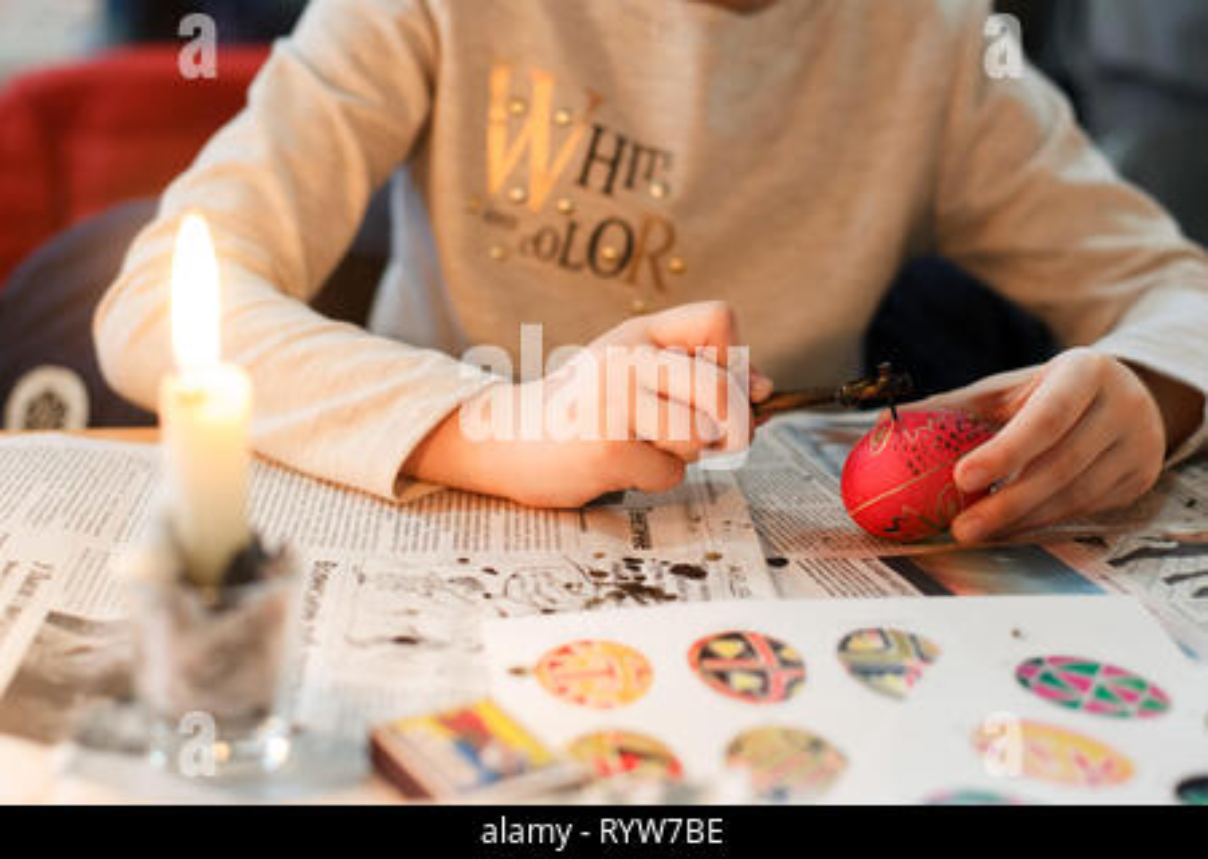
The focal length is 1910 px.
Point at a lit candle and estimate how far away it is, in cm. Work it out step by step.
Pixel: (202, 417)
Endpoints: (191, 216), (213, 583)
Span in pixels = √((213 - 191)² + (583 - 216)²) = 368 px
Physical span ≈ 8.9 cm
Distance = focal length × physical span / span in pixels = 1910 × 8.9 / 368 = 46.2 cm
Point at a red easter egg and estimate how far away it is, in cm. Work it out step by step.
Pixel: (911, 473)
Endpoints: (857, 524), (973, 417)
Span in pixels = √((973 - 857)² + (524 - 417)²) = 158 px
Physical span ≈ 5.1 cm
Distance = focal length × physical span / span in pixels = 1910 × 5.1 / 158 = 61.7 cm
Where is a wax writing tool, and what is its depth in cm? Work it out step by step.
Pixel: (844, 395)
Endpoints: (752, 409), (914, 385)
Span in pixels = √((914 - 752)² + (409 - 385)²) = 164 px
Physical span ≈ 5.2 cm
Distance = focal length × physical span / span in pixels = 1910 × 5.2 / 164 = 60.6 cm
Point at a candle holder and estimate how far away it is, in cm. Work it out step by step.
Pixel: (213, 659)
Endpoints: (165, 527), (224, 777)
Span in pixels = √((224 - 165)² + (777 - 527)²) = 257 px
Physical span ≈ 6.2 cm
Distance = focal length × physical span / span in pixels = 1910 × 6.2 / 257 = 46.1 cm
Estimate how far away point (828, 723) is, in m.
0.505
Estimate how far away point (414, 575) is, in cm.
58.4
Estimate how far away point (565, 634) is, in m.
0.545
